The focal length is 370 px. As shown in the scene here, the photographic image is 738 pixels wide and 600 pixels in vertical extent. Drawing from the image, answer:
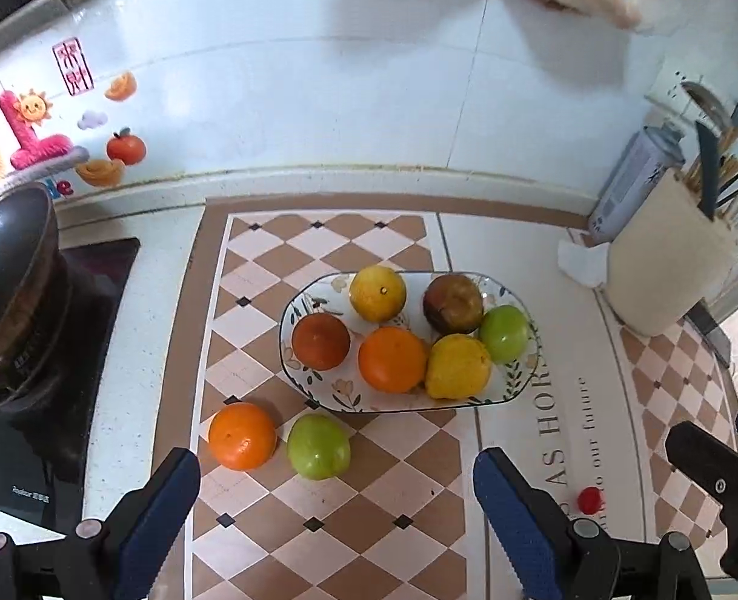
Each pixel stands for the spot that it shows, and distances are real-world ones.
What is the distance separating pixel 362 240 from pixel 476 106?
9.07 inches

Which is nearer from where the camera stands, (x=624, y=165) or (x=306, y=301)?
(x=306, y=301)

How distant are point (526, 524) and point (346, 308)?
33.5cm

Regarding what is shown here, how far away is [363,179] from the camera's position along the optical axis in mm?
491

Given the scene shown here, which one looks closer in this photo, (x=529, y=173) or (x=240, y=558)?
(x=240, y=558)

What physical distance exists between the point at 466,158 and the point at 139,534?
52.5cm

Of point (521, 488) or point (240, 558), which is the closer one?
point (521, 488)

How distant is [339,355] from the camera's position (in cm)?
32.8

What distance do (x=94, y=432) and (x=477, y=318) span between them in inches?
16.55

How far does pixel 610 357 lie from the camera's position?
40.7 centimetres

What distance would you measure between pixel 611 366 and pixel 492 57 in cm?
39.9

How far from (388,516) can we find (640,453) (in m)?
0.325

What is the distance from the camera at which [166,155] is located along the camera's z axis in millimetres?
422

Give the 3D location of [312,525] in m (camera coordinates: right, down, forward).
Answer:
(-0.047, 0.199, 0.282)

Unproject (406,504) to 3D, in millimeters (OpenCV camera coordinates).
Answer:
(38, 184, 301)

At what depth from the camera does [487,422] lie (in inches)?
13.80

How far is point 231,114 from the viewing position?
39.2 cm

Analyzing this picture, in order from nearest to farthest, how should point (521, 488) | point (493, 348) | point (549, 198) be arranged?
point (521, 488)
point (493, 348)
point (549, 198)

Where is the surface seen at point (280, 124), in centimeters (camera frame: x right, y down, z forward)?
(-10.4, -22.1, 41.6)

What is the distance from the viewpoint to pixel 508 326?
349 millimetres

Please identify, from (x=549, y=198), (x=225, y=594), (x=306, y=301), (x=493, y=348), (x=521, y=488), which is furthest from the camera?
(x=549, y=198)

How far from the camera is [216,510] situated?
10.97 inches

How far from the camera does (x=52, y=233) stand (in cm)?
27.6
